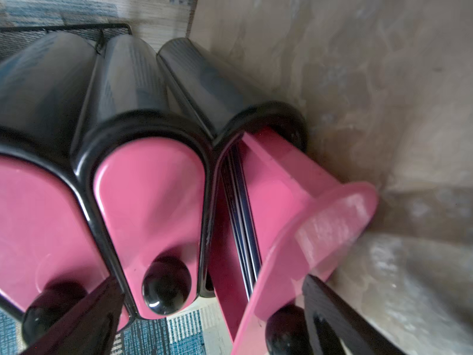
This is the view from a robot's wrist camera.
With respect to the fingers, the shiny black ball knob at (166,285) is located on the left.
The approach depth from the fingertips to the shiny black ball knob at (166,285) is about 1 centimetre.
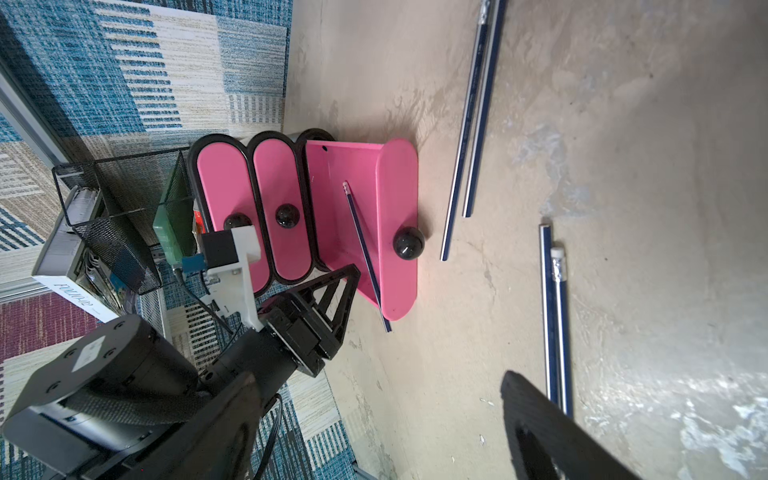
With respect to the fingers, the shiny black ball knob at (409,239) is located on the right.
The approach depth from the fingertips to the shiny black ball knob at (409,239) is about 16 centimetres.
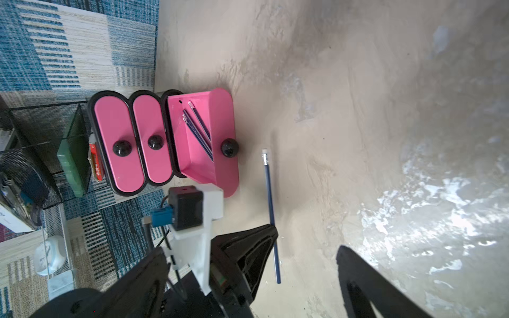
With respect to the fingers, the shiny black ball knob at (122,148) is located on the left.
The approach depth from the fingertips to the shiny black ball knob at (122,148) is about 24 centimetres.
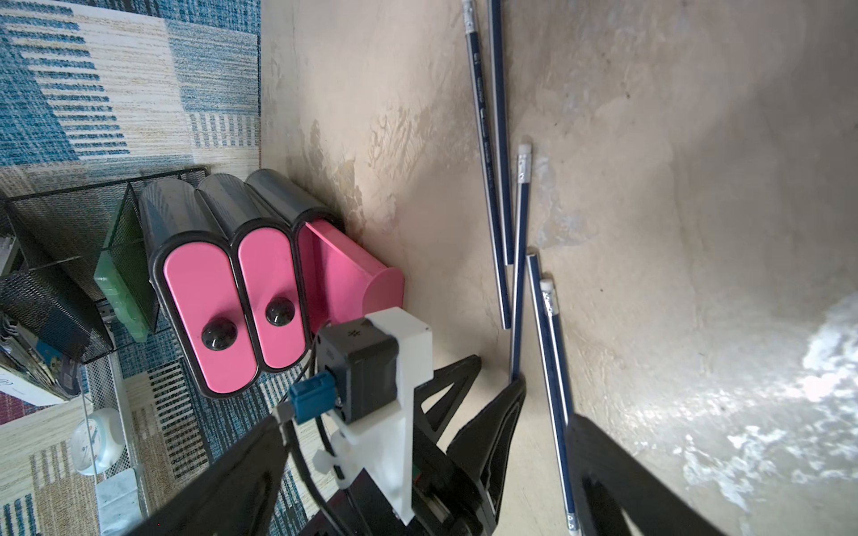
With respect to the fingers, the shiny black ball knob at (218,332) is located on the left.
The approach depth from the fingertips to the shiny black ball knob at (218,332) is about 18 centimetres.
